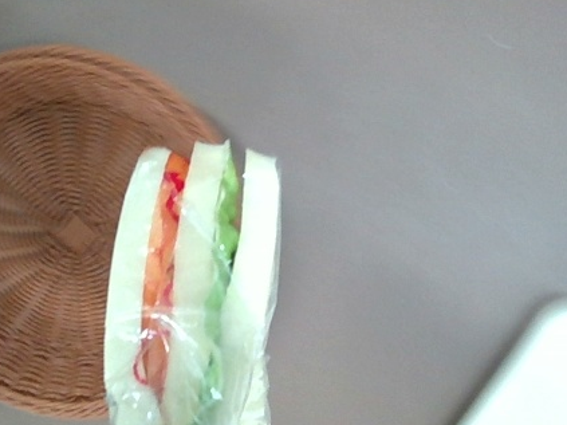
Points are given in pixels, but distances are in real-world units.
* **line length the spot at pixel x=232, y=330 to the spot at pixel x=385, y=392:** 14.5 inches
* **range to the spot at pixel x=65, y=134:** 16.4 inches
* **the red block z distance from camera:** Not in the image
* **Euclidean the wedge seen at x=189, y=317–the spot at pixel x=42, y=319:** 14.2 inches
